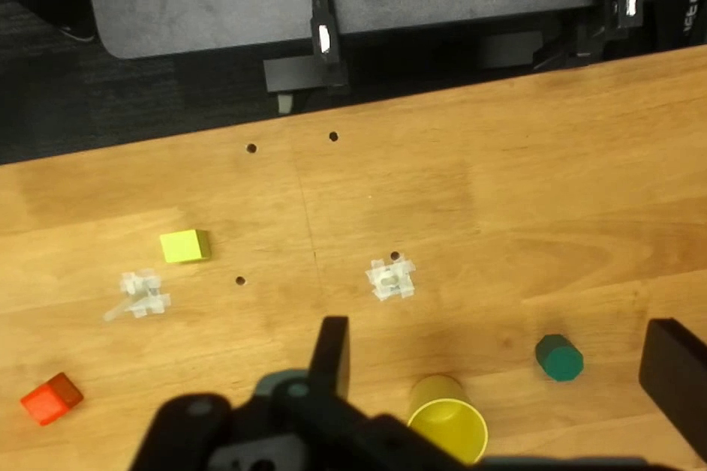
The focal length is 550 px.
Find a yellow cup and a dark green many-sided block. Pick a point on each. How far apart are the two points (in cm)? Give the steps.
Yellow cup: pixel (446, 421), depth ≈ 59.4 cm
Dark green many-sided block: pixel (557, 355), depth ≈ 54.5 cm
Offset across the image ≈ 13.1 cm
Depth offset = 59.4 - 54.5 = 4.9 cm
Straight-line distance = √(offset across the image² + depth offset²) = √(13.1² + 4.9²) = 14.0 cm
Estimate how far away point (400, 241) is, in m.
0.555
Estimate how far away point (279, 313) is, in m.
0.569
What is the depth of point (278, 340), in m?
0.575
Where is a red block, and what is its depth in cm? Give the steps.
Position in the image: (53, 398)
Edge pixels: (42, 385), (62, 414)
Size in the image = √((62 - 42)² + (414 - 385)²) = 35 px
Real size ≈ 3.6 cm
Depth = focal length × real size / size in the image = 550 × 3.6 / 35 = 56.6 cm
